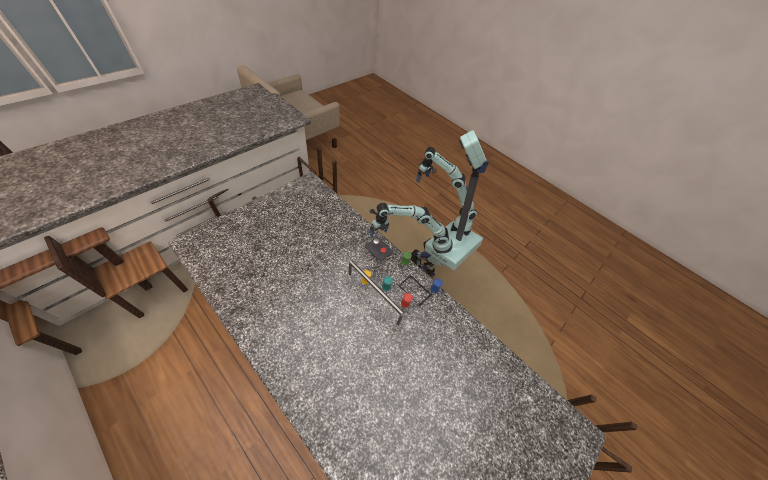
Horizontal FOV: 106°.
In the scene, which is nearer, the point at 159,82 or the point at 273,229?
the point at 273,229

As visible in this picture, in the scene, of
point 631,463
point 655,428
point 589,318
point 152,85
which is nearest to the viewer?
point 631,463

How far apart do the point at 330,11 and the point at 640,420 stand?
586.3 cm

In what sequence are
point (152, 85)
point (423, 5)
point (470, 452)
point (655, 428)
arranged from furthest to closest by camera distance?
1. point (423, 5)
2. point (152, 85)
3. point (655, 428)
4. point (470, 452)

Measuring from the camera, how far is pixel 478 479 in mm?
1353

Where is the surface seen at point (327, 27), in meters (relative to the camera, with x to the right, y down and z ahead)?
(-0.832, -3.129, 4.298)

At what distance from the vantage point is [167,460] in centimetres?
196.1

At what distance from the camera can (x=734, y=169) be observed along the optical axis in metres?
2.81

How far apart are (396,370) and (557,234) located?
2.98 metres

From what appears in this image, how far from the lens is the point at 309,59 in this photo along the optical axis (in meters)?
4.42

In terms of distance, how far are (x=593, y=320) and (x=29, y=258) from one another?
4586mm

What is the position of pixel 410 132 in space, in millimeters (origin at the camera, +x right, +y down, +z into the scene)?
(408, -1657, 4498)

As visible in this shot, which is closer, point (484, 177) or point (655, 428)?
point (655, 428)

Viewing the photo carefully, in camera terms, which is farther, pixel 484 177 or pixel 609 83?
pixel 484 177

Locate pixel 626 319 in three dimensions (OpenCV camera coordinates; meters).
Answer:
(2.491, 0.817, 2.998)

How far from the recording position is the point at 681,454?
91.80 inches

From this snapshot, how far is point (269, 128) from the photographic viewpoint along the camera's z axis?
2.61 m

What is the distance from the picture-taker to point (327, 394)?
1485mm

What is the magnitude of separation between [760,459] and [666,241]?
2.13 metres

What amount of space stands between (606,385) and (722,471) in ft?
3.02

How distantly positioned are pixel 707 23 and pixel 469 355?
3.47 metres

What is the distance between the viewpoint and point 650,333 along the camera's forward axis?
2935 millimetres

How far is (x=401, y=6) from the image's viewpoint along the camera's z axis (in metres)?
4.39
